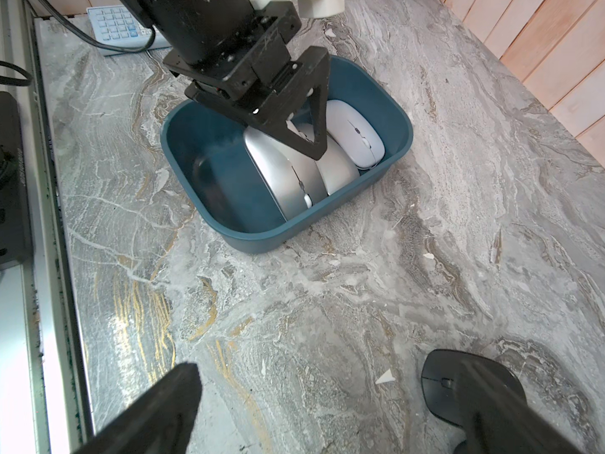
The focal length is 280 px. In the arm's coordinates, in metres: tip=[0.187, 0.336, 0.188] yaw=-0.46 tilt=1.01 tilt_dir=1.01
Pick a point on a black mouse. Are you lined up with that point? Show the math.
Black mouse: pixel (443, 362)
Where the gripper would land if it went straight down: (296, 388)
Gap right in the image: about 0.130 m
Gap up in the image: about 0.021 m
Image right, in the arm's axes = (cos(yaw), sin(yaw)) = (cos(-0.46), sin(-0.46)) = (0.896, -0.444)
Image up, in the arm's axes = (-sin(yaw), cos(yaw)) = (0.444, 0.896)
Move = gap right * image right + gap up * image up = 0.130 * (0.896, -0.444) + 0.021 * (0.444, 0.896) = (0.126, -0.039) m
New position = tip + move = (0.187, 0.336) + (0.126, -0.039) = (0.313, 0.297) m
Distance to move = sqrt(0.126^2 + (-0.039)^2) = 0.132 m
Lined up (within 0.02 m)? 0.132 >= 0.02, so no
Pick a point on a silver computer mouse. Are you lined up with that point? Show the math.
Silver computer mouse: pixel (288, 169)
Where the gripper would land if it went straight down: (296, 388)
Gap right in the image: about -0.025 m
Gap up in the image: about 0.182 m
Image right, in the arm's axes = (cos(yaw), sin(yaw)) = (cos(-0.46), sin(-0.46)) = (0.896, -0.444)
Image up, in the arm's axes = (-sin(yaw), cos(yaw)) = (0.444, 0.896)
Move = gap right * image right + gap up * image up = -0.025 * (0.896, -0.444) + 0.182 * (0.444, 0.896) = (0.058, 0.174) m
New position = tip + move = (0.187, 0.336) + (0.058, 0.174) = (0.245, 0.510) m
Distance to move = sqrt(0.058^2 + 0.174^2) = 0.183 m
Lined up (within 0.02 m)? 0.183 >= 0.02, so no
